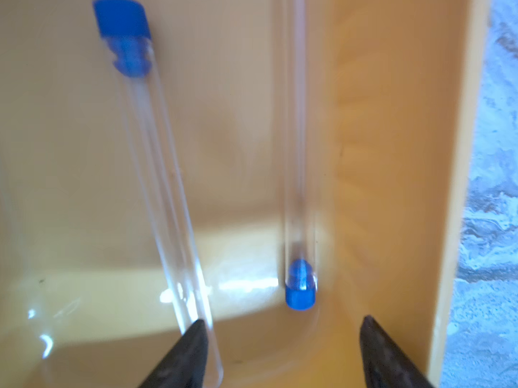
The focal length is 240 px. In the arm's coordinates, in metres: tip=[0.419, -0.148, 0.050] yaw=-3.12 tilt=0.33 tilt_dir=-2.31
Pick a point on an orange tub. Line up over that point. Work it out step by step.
Orange tub: at (454, 167)
Where the gripper would land: (270, 280)
Offset right in the picture ≈ 0.036 m
Offset up in the picture ≈ 0.063 m
Picture right, in the arm's axes = (cos(yaw), sin(yaw)) = (cos(-3.12), sin(-3.12)) = (-1.000, -0.022)
Picture up, in the arm's axes = (-sin(yaw), cos(yaw)) = (0.022, -1.000)
Move = offset right × picture right + offset up × picture up = 0.036 × (-1.000, -0.022) + 0.063 × (0.022, -1.000) = (-0.035, -0.064) m
Goal = tip + move = (0.419, -0.148) + (-0.035, -0.064) = (0.384, -0.212) m
Length of the move = √((-0.035)² + (-0.064)²) = 0.073 m
Lined up before moving (within 0.02 m)? 0.073 ≥ 0.02, so no
